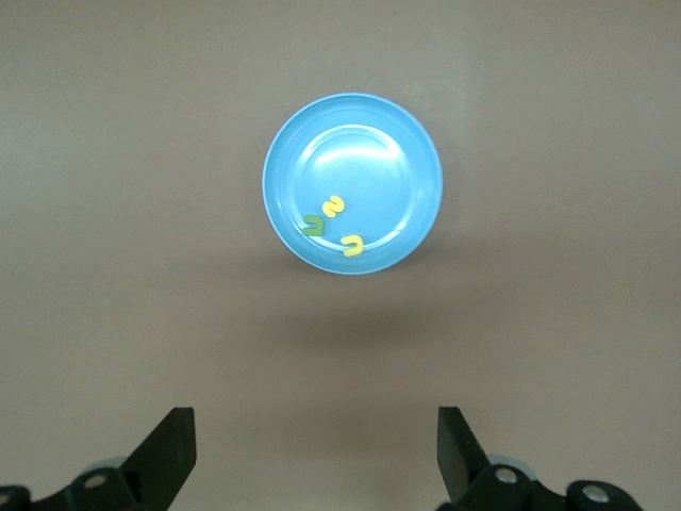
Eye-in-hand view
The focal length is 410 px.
Q: What's the depth to pixel (559,275)? Measure in m.
A: 0.485
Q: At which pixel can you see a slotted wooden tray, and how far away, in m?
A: not in frame
Q: Is an olive-green arch in the frame? Answer yes or no.
A: yes
Q: Point to a yellow arch.
A: (354,249)
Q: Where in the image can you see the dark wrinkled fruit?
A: not in frame
Q: How far is pixel (23,404) from where the picture was taken? Measure in m.
A: 0.551
